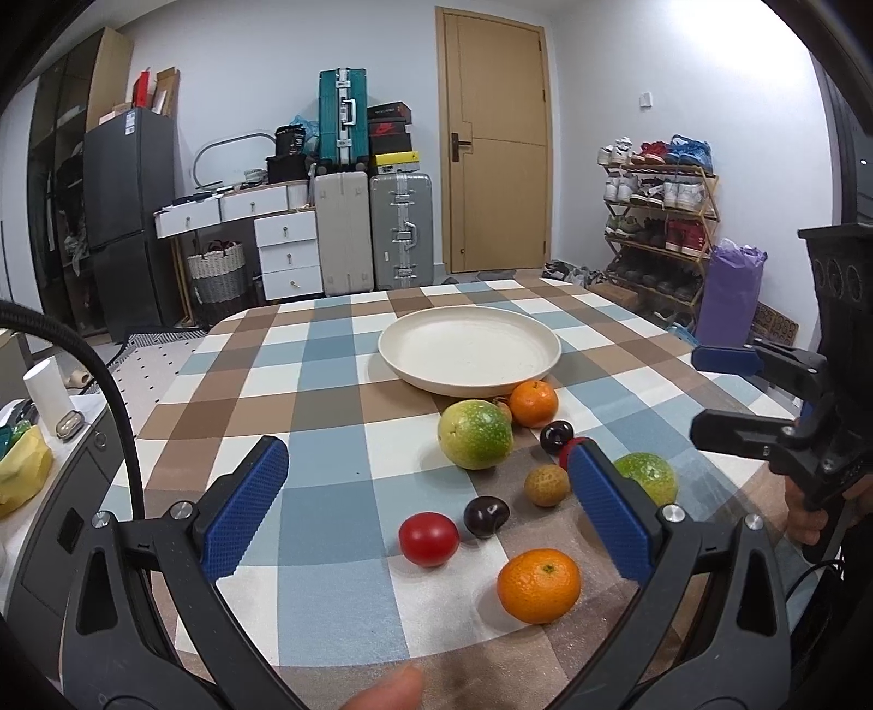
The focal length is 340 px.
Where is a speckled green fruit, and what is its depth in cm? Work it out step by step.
Position in the image: (474, 432)
Opposite edges: (439, 443), (510, 425)
Apparent size = √((510 − 439)² + (443 − 425)²) = 73 px
True size ≈ 4.8 cm
Distance = focal length × true size / apparent size = 340 × 4.8 / 73 = 22.4 cm
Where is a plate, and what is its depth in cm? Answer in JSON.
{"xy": [456, 351], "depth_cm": 38.6}
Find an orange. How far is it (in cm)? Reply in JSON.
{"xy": [540, 583], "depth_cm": 11.5}
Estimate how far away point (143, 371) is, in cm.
122.0
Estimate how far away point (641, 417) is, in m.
0.261
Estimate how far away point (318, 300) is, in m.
0.582
